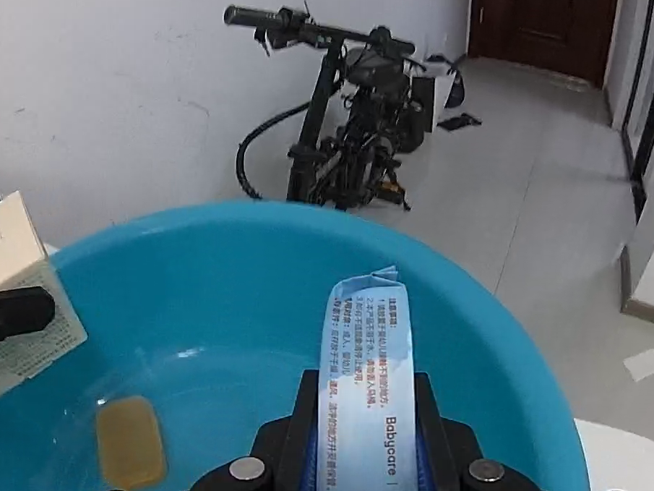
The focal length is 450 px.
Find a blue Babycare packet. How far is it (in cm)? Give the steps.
Pixel: (366, 417)
Edge pixels: (318, 428), (416, 426)
Size in the image = sqrt((416 - 318)^2 + (428 - 426)^2) = 98 px
Real size ≈ 2.2 cm
Distance from the camera = focal length * real size / size in the image = 450 * 2.2 / 98 = 10.1 cm
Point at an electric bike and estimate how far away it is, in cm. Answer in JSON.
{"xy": [355, 128], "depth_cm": 128.6}
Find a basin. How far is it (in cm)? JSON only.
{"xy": [232, 251], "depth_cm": 28.2}
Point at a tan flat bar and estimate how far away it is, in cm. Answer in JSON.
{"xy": [132, 442], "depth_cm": 24.0}
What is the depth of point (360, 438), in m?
0.09
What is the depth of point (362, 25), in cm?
170.4
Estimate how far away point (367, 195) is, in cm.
142.6
